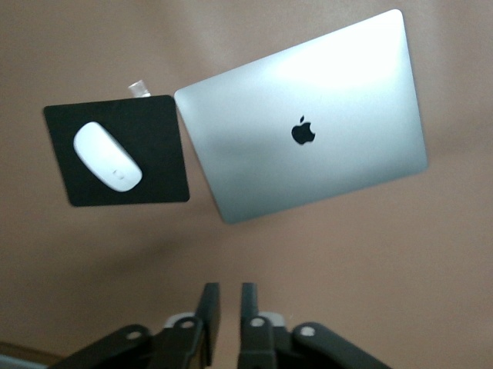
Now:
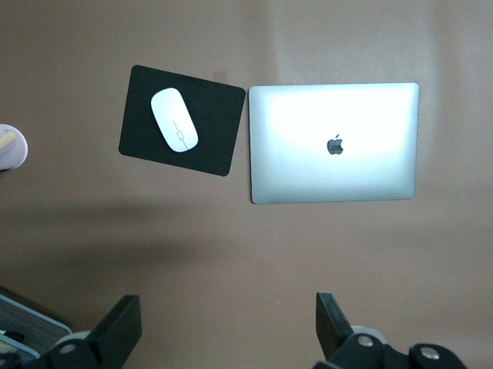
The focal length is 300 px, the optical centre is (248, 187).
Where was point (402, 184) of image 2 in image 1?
[408, 153]
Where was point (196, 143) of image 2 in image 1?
[140, 176]
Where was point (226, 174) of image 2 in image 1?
[188, 198]
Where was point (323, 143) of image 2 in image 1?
[287, 133]
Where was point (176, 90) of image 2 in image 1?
[96, 123]
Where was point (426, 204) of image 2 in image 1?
[450, 170]
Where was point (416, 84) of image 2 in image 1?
[397, 11]
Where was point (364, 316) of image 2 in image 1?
[396, 313]
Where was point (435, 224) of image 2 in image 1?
[469, 192]
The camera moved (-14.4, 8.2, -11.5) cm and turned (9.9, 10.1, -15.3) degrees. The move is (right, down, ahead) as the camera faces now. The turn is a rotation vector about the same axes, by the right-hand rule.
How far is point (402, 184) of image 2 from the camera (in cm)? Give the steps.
Match in image 1: (408, 153)
Lens distortion: small
Without the rotation = (408, 153) rotated by (-9.9, -10.1, 15.3) degrees = (343, 239)
Disparity in x = 343 - 402 = -59 px
Pixels from centre = 343 - 248 = 95 px
Depth = (focal length * move right - pixels from centre * move ahead) / disparity = (300 * (-14.4) - 95 * (-11.5)) / (-59) = (-4320 - (-1092.5)) / (-59) = -3227.5 / (-59) = 54.7 cm
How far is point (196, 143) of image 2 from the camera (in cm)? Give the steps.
Match in image 1: (140, 176)
Lens distortion: small
Without the rotation = (140, 176) rotated by (-9.9, -10.1, 15.3) degrees = (76, 191)
Disparity in x = 76 - 196 = -120 px
Pixels from centre = 76 - 248 = -172 px
Depth = (focal length * move right - pixels from centre * move ahead) / disparity = (300 * (-14.4) - (-172) * (-11.5)) / (-120) = (-4320 - 1978) / (-120) = -6298 / (-120) = 52.5 cm
